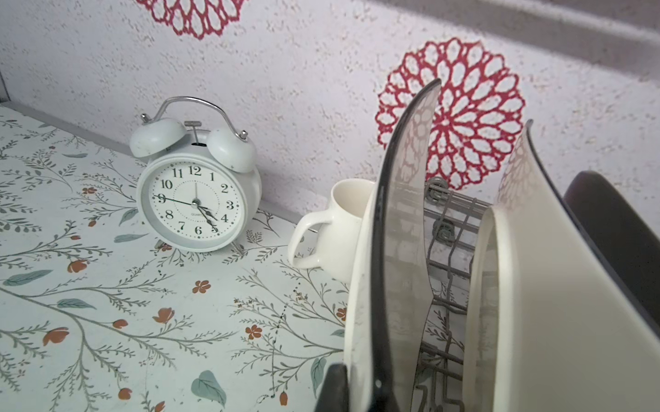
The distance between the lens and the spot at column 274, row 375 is 264 millimetres.
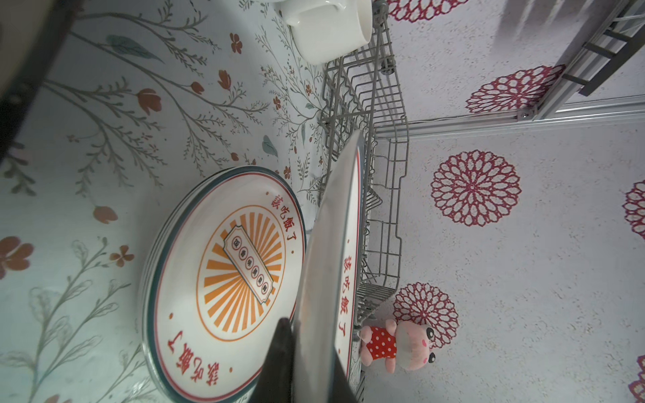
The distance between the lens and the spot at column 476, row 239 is 618 millimetres.
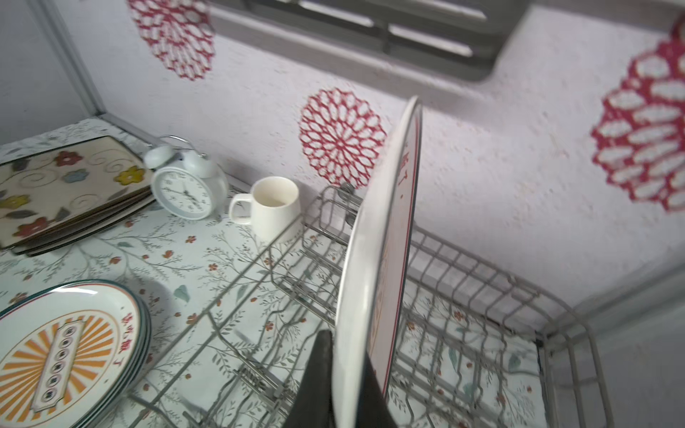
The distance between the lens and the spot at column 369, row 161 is 413 millimetres.
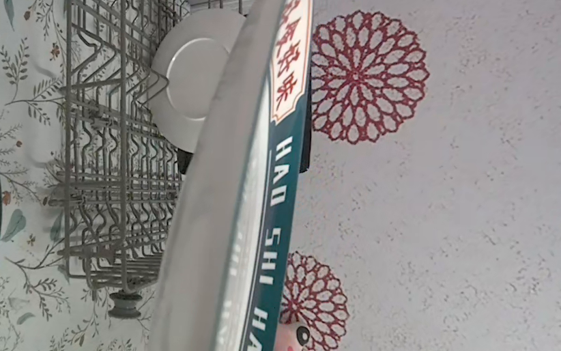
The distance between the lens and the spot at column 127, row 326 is 537 millimetres.
